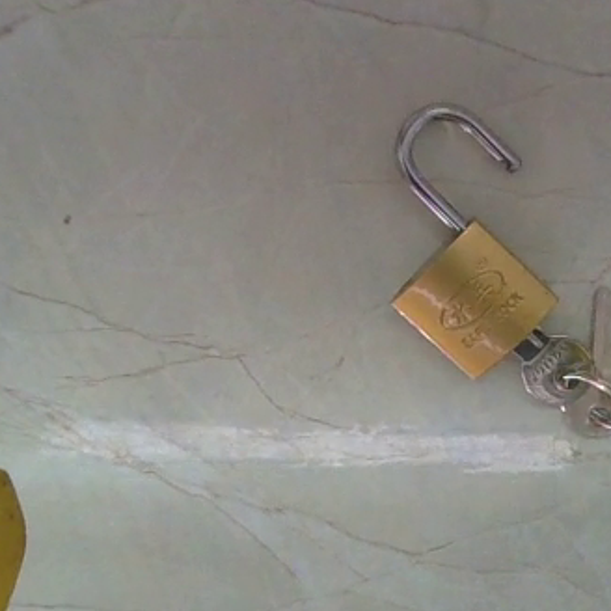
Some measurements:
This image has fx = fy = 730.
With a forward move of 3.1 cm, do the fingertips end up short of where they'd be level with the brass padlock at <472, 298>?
yes
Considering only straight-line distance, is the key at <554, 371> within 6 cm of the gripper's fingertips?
no
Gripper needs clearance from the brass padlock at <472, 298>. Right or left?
left
